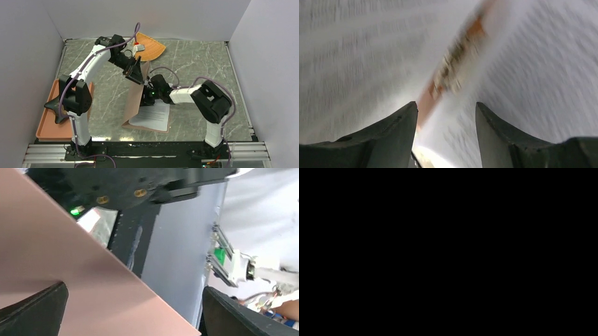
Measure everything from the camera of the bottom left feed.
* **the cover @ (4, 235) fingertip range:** 74 millimetres.
